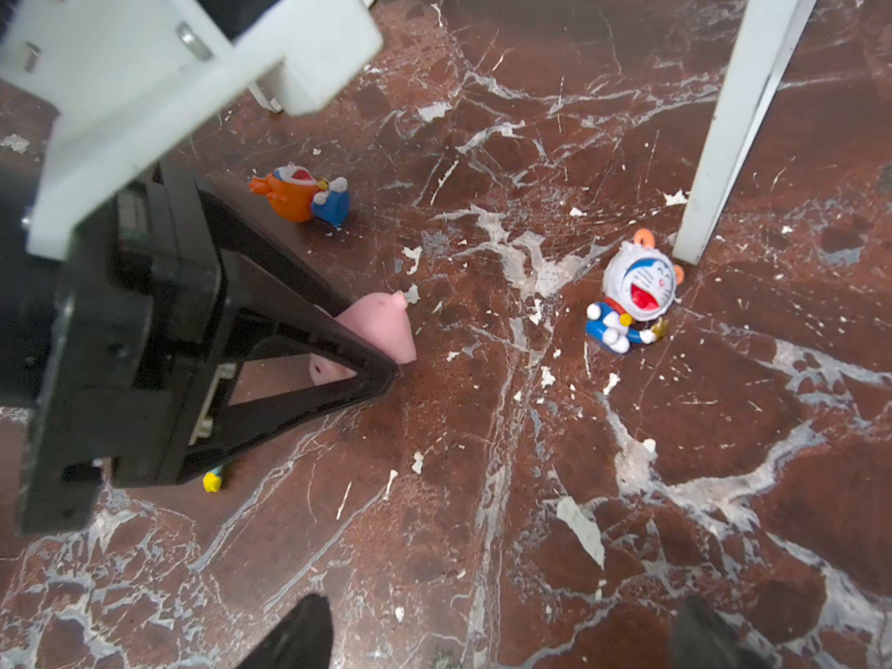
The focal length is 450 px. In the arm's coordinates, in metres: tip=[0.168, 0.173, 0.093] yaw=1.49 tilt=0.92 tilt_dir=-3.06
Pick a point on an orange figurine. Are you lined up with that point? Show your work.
Orange figurine: pixel (299, 192)
Going straight down, the gripper lands at: (538, 600)
Offset right in the picture ≈ -0.116 m
Offset up in the picture ≈ 0.186 m
Picture right, in the arm's axes = (cos(yaw), sin(yaw)) = (cos(1.49), sin(1.49)) = (0.081, 0.997)
Picture up, in the arm's axes = (-sin(yaw), cos(yaw)) = (-0.997, 0.081)
Move = offset right × picture right + offset up × picture up = -0.116 × (0.081, 0.997) + 0.186 × (-0.997, 0.081) = (-0.195, -0.101) m
Target = tip + move = (0.168, 0.173) + (-0.195, -0.101) = (-0.027, 0.072) m
Length of the move = √((-0.195)² + (-0.101)²) = 0.220 m
Lined up (within 0.02 m)? 0.220 ≥ 0.02, so no
